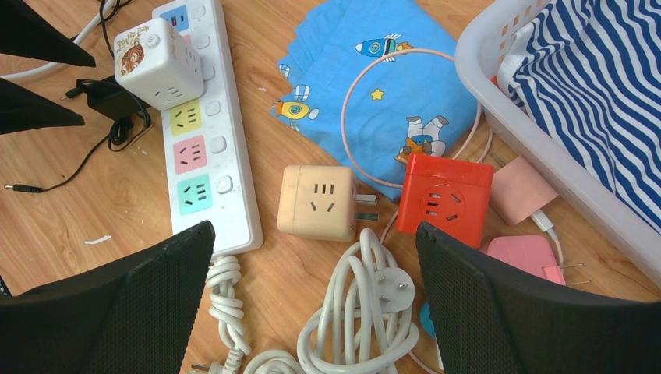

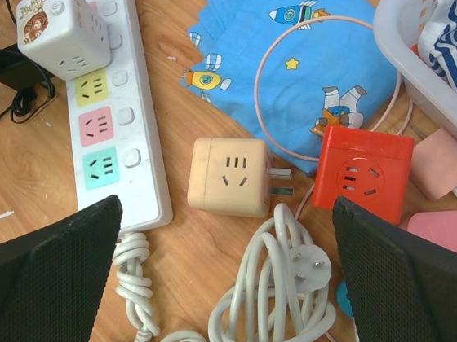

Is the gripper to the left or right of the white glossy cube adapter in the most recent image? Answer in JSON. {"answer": "right"}
